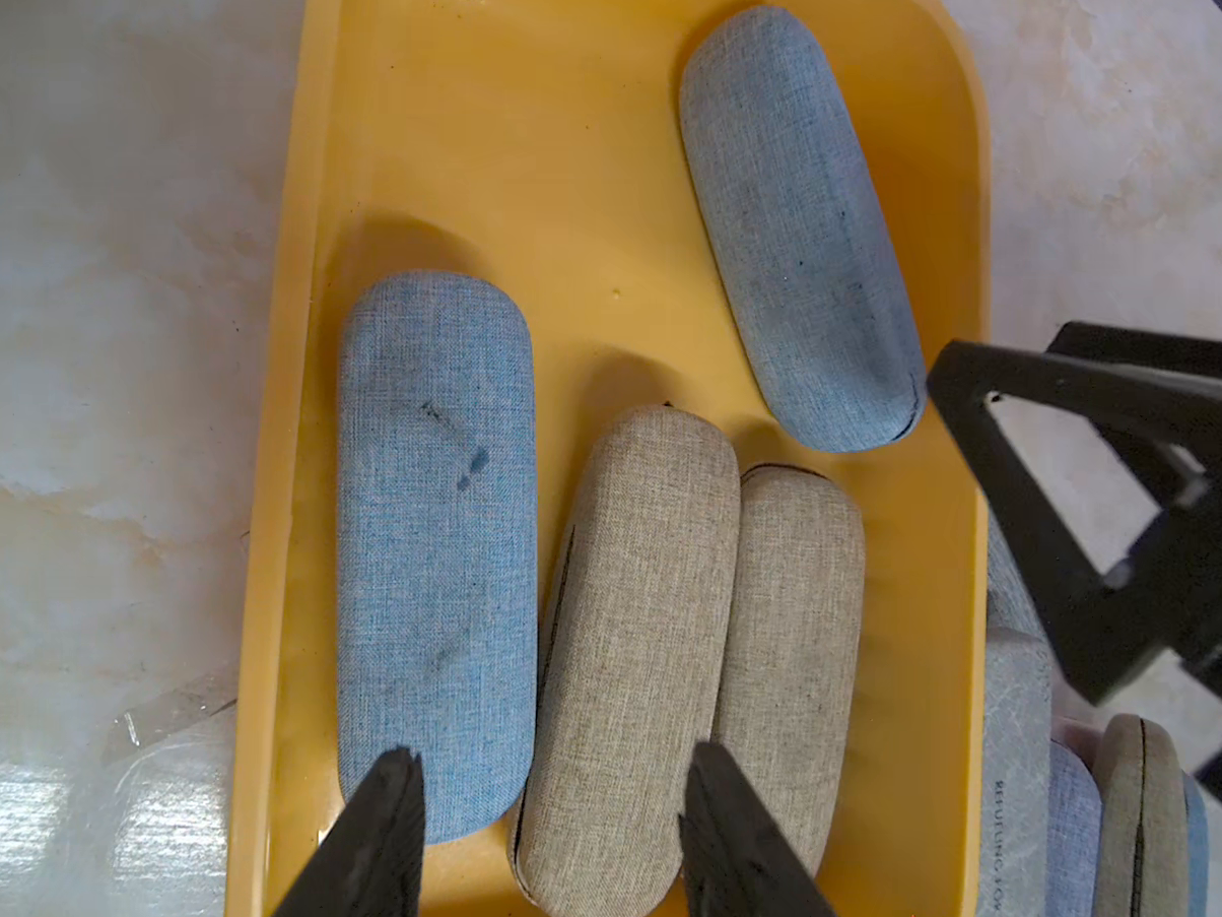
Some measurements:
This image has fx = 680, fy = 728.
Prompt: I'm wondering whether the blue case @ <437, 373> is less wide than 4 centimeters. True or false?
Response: False.

